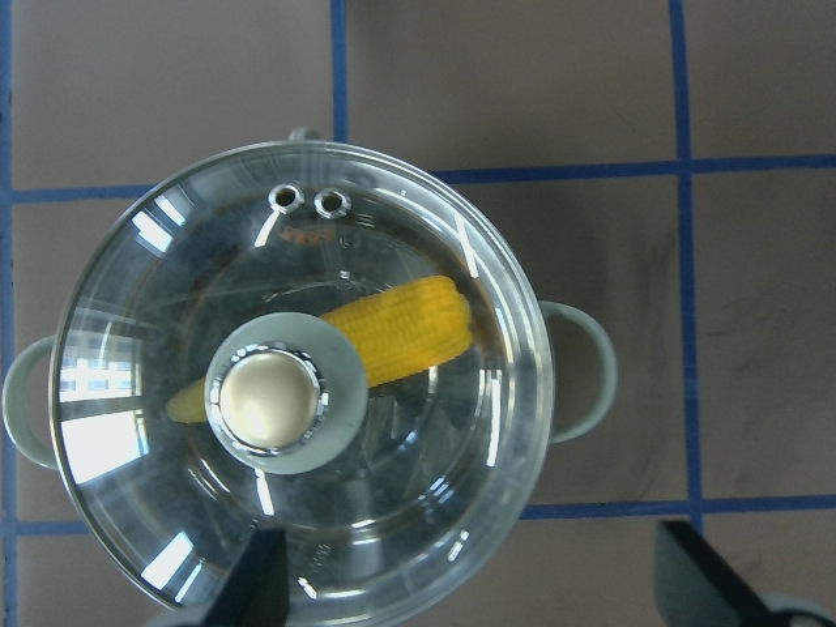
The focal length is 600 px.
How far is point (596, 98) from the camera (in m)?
0.424
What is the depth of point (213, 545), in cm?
31.4
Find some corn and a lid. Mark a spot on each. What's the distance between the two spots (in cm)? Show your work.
Corn: pixel (405, 329), depth ≈ 32.6 cm
Lid: pixel (244, 274), depth ≈ 36.2 cm
Difference across the image ≈ 10.3 cm
Depth difference = 36.2 − 32.6 = 3.6 cm
Distance = √(difference across the image² + depth difference²) = √(10.3² + 3.6²) = 10.9 cm
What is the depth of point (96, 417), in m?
0.302
